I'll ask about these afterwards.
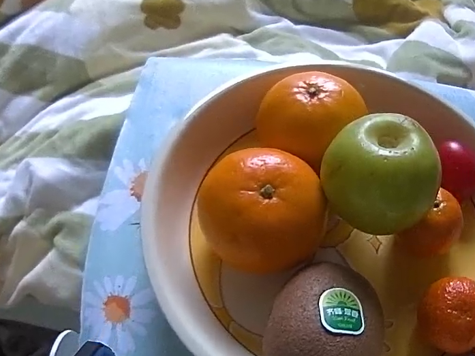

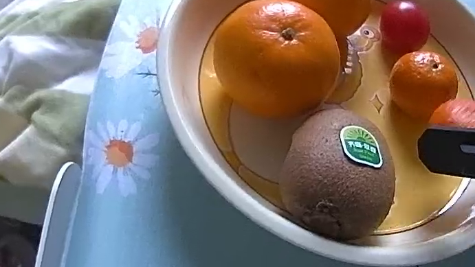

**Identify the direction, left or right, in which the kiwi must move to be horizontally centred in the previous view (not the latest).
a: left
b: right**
a

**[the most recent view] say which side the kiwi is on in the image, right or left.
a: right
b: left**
a

